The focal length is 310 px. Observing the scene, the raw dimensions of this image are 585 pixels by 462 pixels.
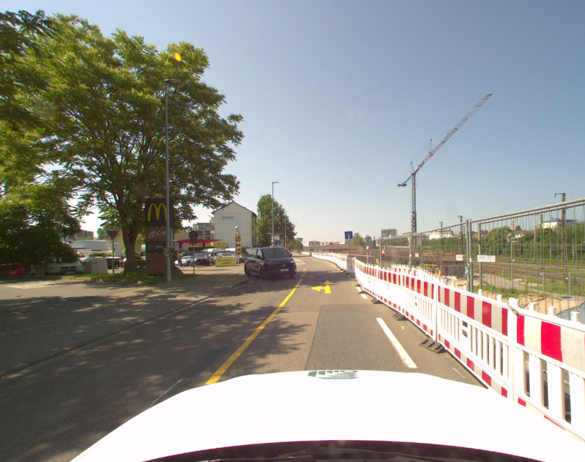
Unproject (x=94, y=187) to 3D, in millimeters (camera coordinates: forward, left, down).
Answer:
(17356, 9979, -2126)

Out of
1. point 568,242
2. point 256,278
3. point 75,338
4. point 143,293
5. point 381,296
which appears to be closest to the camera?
point 568,242

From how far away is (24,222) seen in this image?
2332 centimetres

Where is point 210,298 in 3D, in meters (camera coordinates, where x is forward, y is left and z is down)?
(11.78, 2.98, 2.53)

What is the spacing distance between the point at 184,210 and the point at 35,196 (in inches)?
269

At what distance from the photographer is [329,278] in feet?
55.8

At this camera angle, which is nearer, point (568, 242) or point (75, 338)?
point (568, 242)

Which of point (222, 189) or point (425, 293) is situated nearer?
point (425, 293)

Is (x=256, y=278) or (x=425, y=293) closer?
(x=425, y=293)

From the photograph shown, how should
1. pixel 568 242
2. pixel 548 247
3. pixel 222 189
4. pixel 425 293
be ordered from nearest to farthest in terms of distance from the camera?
pixel 568 242 → pixel 548 247 → pixel 425 293 → pixel 222 189

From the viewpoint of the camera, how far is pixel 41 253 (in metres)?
21.7

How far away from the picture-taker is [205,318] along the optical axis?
7.82 meters

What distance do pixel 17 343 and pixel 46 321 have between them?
1880mm

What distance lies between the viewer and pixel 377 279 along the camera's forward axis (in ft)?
29.3

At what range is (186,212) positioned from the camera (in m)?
20.7

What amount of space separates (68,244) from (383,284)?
869 inches

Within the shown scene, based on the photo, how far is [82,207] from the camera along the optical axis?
701 inches

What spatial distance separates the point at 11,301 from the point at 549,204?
14.7 meters

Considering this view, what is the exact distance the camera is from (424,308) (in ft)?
16.8

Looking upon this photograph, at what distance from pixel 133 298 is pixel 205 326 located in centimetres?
580

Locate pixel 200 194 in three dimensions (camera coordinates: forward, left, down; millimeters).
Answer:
(21357, 5881, -2305)

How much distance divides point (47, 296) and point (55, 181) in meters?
9.97

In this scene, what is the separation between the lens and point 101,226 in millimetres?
18220
